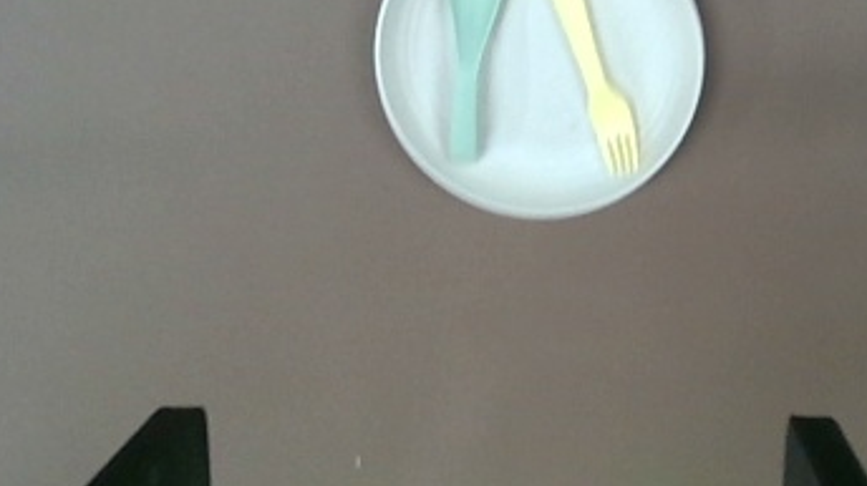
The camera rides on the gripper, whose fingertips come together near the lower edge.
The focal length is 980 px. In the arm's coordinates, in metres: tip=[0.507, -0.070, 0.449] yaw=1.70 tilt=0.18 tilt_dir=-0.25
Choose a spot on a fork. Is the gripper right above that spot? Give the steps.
Fork: at (583, 51)
Going straight down, the gripper lands at: (591, 19)
Error right in the picture ≈ -0.005 m
Error up in the picture ≈ -0.021 m
Picture right, in the arm's axes = (cos(yaw), sin(yaw)) = (cos(1.70), sin(1.70)) = (-0.129, 0.992)
Picture up, in the arm's axes = (-sin(yaw), cos(yaw)) = (-0.992, -0.129)
Move = error right * picture right + error up * picture up = -0.005 * (-0.129, 0.992) + (-0.021) * (-0.992, -0.129) = (0.021, -0.002) m
New position = tip + move = (0.507, -0.070) + (0.021, -0.002) = (0.528, -0.072) m
Length of the move = sqrt(0.021^2 + (-0.002)^2) = 0.021 m
Lined up (within 0.02 m)? 0.021 >= 0.02, so no
